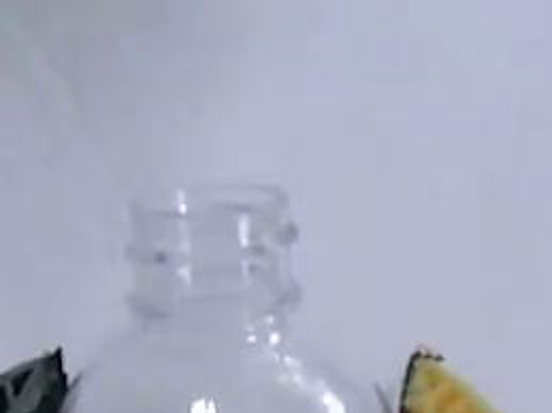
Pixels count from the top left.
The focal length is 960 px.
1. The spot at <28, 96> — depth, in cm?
21.4 centimetres
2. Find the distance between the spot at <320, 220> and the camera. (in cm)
22.7 centimetres
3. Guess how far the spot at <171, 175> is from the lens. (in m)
0.220 metres
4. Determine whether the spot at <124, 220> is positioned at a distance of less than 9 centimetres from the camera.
no
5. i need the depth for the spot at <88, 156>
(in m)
0.216 metres
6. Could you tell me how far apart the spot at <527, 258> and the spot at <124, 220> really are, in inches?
3.8 inches
